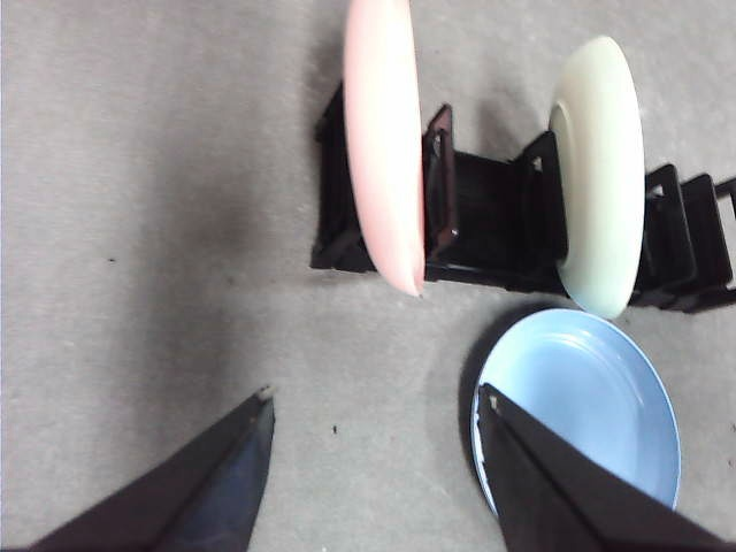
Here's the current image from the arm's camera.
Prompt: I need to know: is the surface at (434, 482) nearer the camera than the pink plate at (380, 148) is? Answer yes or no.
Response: No.

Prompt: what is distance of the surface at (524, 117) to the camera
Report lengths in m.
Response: The camera is 0.514 m from the surface at (524, 117).

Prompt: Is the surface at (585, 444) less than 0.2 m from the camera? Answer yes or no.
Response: No.

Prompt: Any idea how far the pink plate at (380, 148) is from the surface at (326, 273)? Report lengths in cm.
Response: About 15.3 cm, straight-line.

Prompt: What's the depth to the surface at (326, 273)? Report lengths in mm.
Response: Depth: 384 mm.

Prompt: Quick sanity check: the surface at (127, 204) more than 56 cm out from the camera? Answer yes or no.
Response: No.

